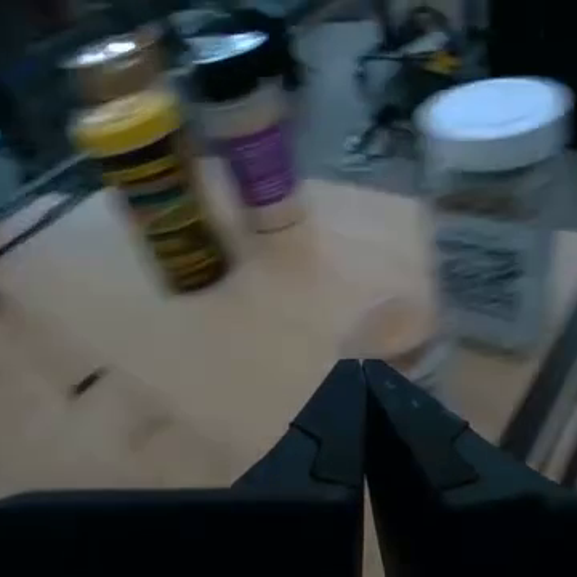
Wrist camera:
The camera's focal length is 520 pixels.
Planning a pinch grasp: is the lid located at (491, 122) narrower than the 1 inch finger gap? (Y/N)
=> N
